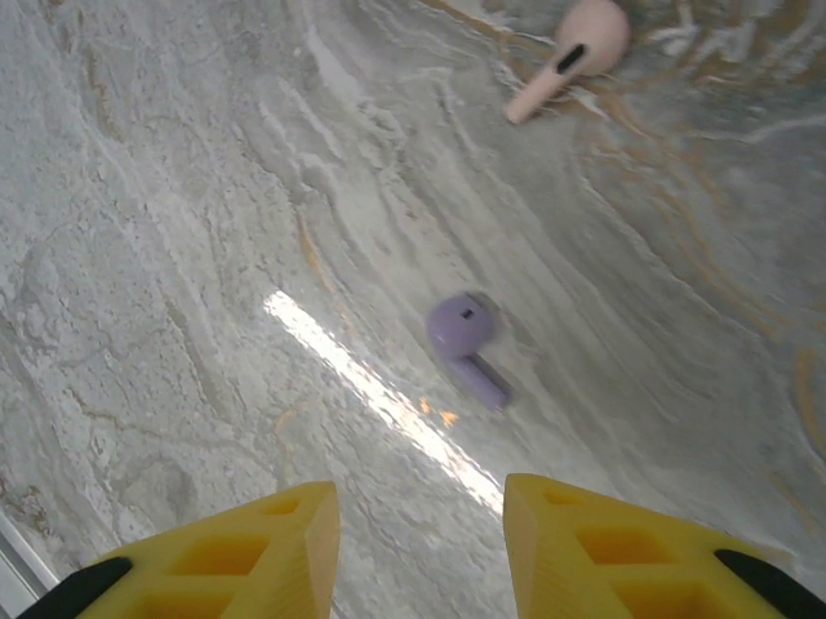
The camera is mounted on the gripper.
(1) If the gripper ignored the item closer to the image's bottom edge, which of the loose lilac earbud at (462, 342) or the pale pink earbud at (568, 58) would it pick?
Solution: the pale pink earbud
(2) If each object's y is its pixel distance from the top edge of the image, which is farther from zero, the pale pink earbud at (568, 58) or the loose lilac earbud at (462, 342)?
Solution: the loose lilac earbud
